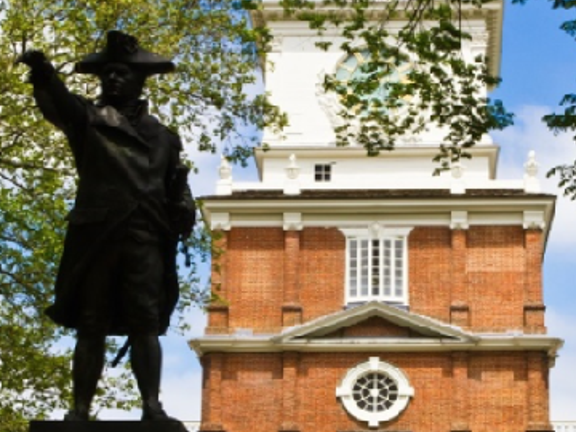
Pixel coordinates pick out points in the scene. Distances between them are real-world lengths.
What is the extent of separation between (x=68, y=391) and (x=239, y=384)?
1609 centimetres

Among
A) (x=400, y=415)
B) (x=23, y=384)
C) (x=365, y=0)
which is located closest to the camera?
(x=365, y=0)

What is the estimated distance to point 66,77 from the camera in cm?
2142

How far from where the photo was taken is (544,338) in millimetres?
35856

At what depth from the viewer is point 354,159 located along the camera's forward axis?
38.9m

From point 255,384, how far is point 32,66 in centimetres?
2815

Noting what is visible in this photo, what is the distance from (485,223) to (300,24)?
23.0 ft

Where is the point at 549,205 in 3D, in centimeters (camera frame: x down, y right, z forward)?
(-24, 611, 3701)

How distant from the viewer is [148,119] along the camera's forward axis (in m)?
9.52

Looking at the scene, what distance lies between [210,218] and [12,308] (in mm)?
16766

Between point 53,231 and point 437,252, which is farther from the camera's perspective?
point 437,252

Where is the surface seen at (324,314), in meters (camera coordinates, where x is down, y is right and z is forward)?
(2.30, 0.84, 37.04)

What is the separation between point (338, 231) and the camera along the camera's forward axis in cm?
3753

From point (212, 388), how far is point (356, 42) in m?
8.73

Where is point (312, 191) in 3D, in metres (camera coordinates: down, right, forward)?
(-0.59, 0.59, 37.76)

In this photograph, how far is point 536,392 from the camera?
3594 cm

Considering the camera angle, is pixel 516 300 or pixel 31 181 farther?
pixel 516 300

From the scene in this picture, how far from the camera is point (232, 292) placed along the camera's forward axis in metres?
37.4

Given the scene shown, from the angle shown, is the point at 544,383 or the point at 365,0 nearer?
the point at 365,0

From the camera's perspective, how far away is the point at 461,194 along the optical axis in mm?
37198

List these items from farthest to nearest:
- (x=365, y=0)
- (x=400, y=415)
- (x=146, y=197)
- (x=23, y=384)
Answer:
(x=400, y=415) > (x=23, y=384) > (x=365, y=0) > (x=146, y=197)

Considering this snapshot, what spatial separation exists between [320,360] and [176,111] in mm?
14951

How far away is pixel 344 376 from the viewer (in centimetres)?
3647
